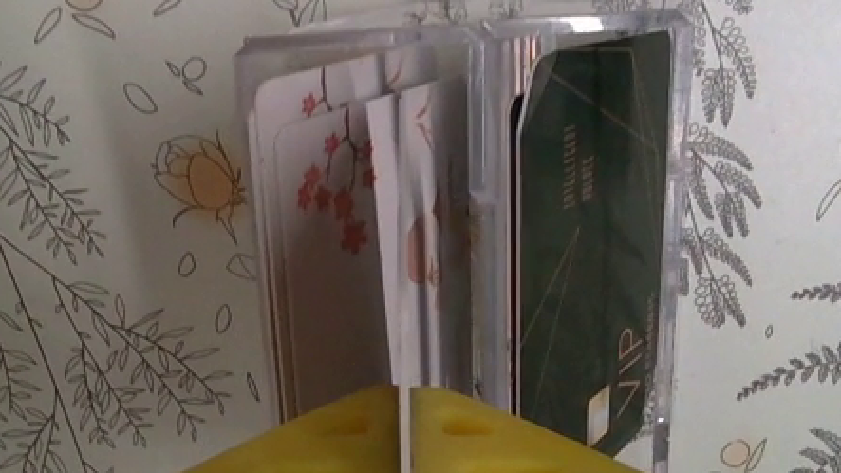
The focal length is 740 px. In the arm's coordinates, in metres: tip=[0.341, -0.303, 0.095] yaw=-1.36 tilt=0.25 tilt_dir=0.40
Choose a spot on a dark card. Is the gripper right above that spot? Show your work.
Dark card: pixel (597, 230)
Where the gripper would land: (418, 234)
Offset right in the image ≈ 0.033 m
Offset up in the image ≈ 0.010 m
Image right, in the arm's axes = (cos(yaw), sin(yaw)) = (cos(-1.36), sin(-1.36)) = (0.209, -0.978)
Image up, in the arm's axes = (-sin(yaw), cos(yaw)) = (0.978, 0.209)
Move = offset right * image right + offset up * image up = 0.033 * (0.209, -0.978) + 0.010 * (0.978, 0.209) = (0.017, -0.030) m
Goal = tip + move = (0.341, -0.303) + (0.017, -0.030) = (0.358, -0.333) m
Distance to move = sqrt(0.017^2 + (-0.030)^2) = 0.034 m
Lined up (within 0.02 m)? 0.034 >= 0.02, so no
